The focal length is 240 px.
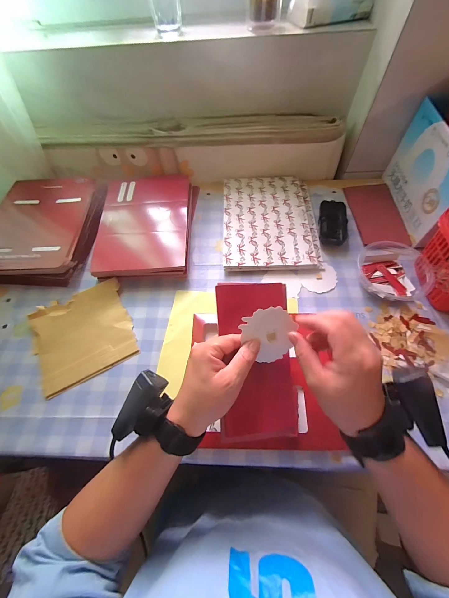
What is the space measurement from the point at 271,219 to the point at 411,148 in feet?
0.967

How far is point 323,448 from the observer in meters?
0.315

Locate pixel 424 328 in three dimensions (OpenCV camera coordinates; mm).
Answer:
(320, 46, 384)

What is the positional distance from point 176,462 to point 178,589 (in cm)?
9.2

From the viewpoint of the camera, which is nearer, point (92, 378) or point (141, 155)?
point (92, 378)

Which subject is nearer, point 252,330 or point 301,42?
point 252,330

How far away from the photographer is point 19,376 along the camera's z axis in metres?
0.376

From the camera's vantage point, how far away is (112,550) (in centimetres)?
23.7

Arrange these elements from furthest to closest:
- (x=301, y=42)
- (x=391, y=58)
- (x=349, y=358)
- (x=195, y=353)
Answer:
(x=301, y=42) → (x=391, y=58) → (x=195, y=353) → (x=349, y=358)

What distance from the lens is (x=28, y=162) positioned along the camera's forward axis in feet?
1.832

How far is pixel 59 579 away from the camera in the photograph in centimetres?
20.5

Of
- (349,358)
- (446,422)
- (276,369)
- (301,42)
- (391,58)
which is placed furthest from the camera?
(301,42)

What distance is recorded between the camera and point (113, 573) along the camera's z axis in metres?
0.236

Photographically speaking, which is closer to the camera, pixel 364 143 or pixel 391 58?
pixel 391 58

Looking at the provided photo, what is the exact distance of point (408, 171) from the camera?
0.479m

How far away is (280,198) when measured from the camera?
1.742 ft

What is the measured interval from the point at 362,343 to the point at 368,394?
47mm

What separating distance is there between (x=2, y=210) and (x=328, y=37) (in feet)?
2.481

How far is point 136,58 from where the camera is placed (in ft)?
1.681

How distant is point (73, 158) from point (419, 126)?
725 mm

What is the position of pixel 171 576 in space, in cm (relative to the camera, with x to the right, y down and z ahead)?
(-4.9, 25.7, 22.2)

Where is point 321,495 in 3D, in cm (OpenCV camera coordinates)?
(18.8, 38.3, 46.8)

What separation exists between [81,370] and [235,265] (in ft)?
1.030
